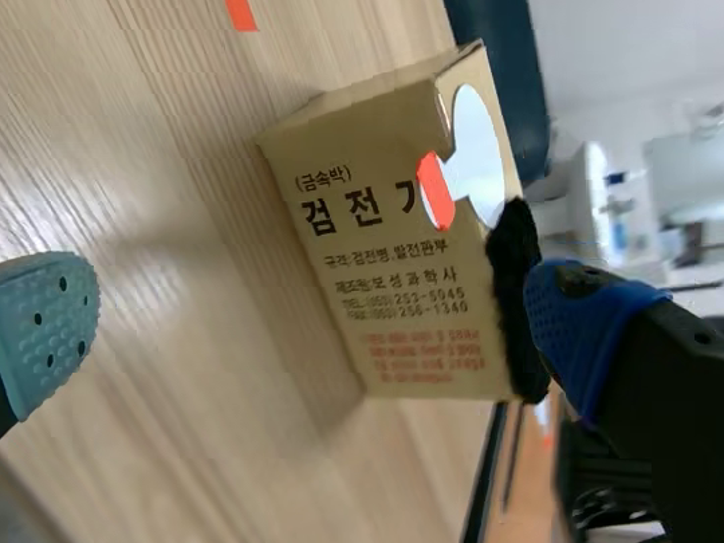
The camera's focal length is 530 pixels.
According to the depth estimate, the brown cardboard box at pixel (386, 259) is 27.7 centimeters from the camera.
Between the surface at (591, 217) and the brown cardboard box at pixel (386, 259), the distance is 225.8 centimeters.
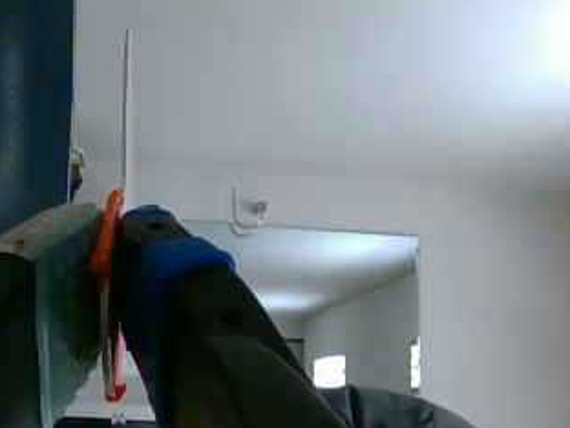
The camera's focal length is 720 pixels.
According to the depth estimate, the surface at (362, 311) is 311.7 centimeters from the camera.
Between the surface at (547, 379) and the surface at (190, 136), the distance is 153.5 centimeters.
